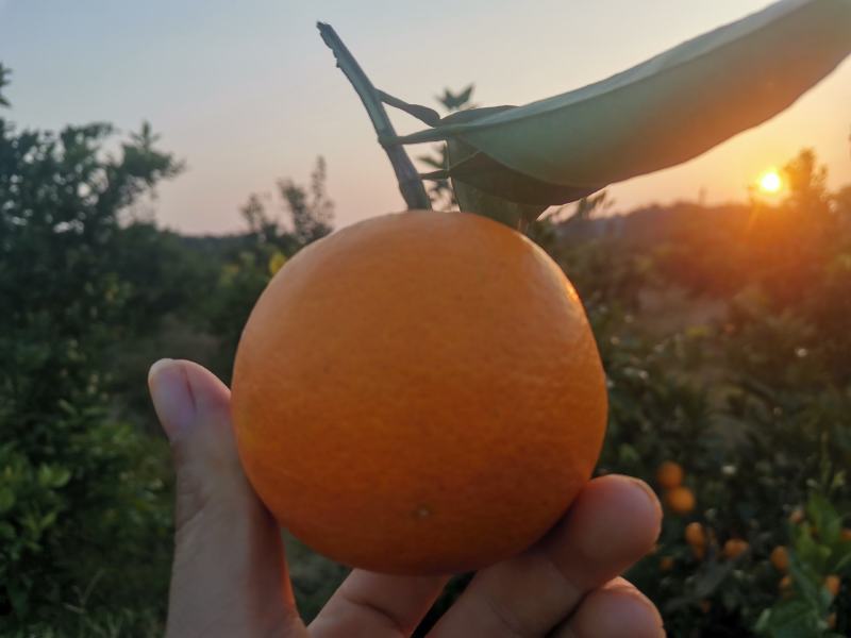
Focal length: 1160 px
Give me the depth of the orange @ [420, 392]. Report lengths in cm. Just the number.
21.6
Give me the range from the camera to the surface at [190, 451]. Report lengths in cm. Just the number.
28.3
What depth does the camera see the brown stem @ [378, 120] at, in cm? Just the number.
23.8
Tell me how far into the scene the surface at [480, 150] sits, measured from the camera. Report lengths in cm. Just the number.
23.4
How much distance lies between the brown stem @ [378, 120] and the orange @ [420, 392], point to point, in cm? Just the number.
5.9
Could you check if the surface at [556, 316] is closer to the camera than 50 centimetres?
yes
